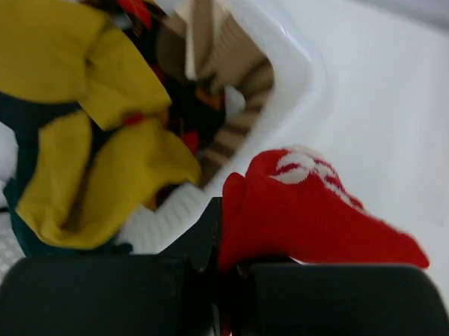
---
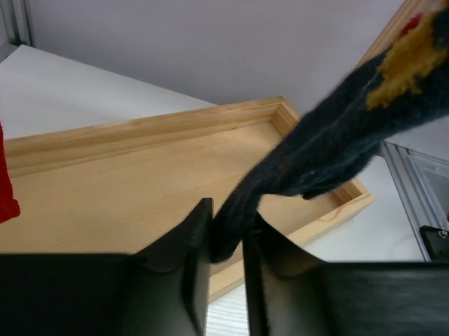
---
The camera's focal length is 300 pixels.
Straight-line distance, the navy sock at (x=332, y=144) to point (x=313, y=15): 47.1 centimeters.
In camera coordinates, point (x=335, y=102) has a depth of 8.4 centimeters.
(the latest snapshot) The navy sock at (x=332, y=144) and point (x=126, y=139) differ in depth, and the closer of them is the navy sock at (x=332, y=144).
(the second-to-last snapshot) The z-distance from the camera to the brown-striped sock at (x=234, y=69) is 28.5 centimeters.
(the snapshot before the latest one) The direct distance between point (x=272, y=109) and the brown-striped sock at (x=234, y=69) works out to 5.9 centimeters.
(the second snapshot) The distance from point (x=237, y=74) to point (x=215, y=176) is 22.7 centimeters.
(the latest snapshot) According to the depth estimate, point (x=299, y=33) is 48.9 centimeters from the camera.
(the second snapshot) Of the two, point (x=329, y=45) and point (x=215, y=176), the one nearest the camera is point (x=215, y=176).
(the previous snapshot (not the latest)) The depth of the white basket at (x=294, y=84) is 25.6 centimeters.
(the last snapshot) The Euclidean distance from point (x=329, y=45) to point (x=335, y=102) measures 48.1 centimeters.
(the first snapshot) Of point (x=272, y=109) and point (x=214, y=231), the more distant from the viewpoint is point (x=272, y=109).
